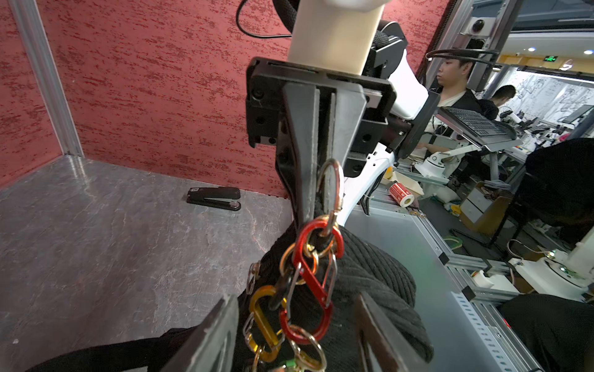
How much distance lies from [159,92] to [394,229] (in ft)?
2.873

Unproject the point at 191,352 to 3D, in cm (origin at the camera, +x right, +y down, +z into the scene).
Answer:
(-3.1, 4.7, 6.3)

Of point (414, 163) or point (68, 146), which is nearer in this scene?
point (68, 146)

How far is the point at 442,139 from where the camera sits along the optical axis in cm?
71.0

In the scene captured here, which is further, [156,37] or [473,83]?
[156,37]

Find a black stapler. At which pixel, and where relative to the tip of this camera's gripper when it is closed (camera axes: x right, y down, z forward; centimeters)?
(214, 198), offset (-23.7, -1.1, 52.4)

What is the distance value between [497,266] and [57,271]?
1.181 metres

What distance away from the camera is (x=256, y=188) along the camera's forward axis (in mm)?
797

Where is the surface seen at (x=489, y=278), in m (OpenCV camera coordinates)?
(0.625, 0.282, 0.669)

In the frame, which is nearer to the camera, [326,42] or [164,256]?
[326,42]

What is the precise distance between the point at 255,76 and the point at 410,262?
2.325ft

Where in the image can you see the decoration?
(313, 280)

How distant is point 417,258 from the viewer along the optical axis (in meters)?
0.668

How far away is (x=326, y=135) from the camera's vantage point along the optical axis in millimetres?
115

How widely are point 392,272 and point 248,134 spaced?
0.132 meters

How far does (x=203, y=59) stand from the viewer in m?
0.574

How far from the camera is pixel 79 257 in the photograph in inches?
16.49

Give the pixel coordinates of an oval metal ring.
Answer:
(334, 183)

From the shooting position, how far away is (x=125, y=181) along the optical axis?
2.015ft

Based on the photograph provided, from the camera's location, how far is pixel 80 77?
1.923 ft
